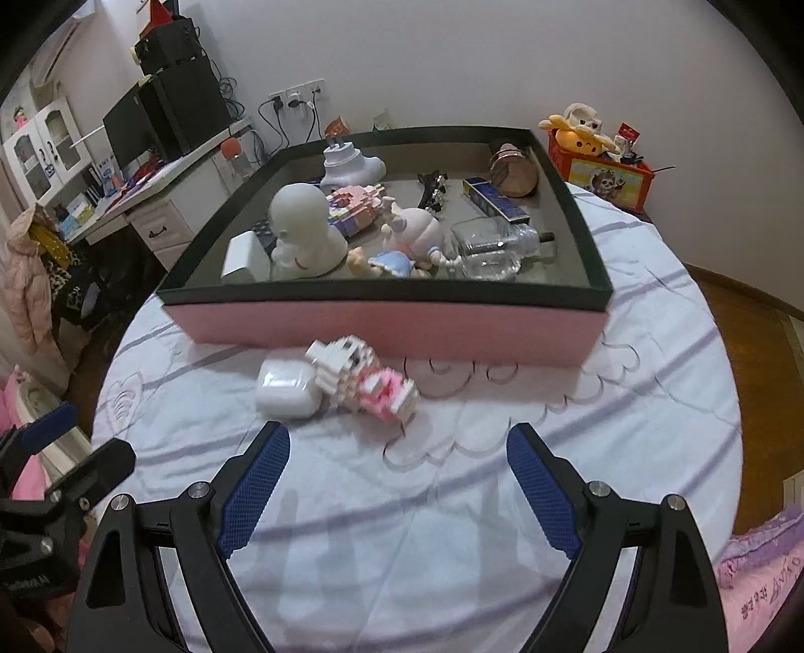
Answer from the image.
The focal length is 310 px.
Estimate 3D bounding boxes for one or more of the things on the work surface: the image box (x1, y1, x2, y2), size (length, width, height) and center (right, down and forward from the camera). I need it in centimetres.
pink white block figurine: [305, 336, 419, 423]; [5.3, 2.6, 3.6]; [-1.8, 2.9, 14.6] cm

